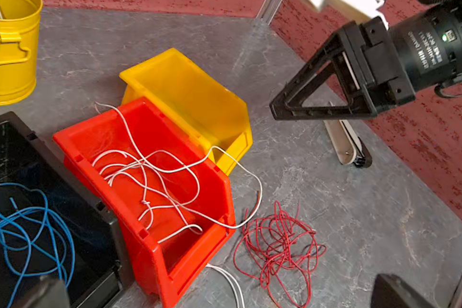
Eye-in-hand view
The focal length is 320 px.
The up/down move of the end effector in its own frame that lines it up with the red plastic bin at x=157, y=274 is 0.151 m down.
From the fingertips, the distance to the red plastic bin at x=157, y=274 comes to 0.201 m.
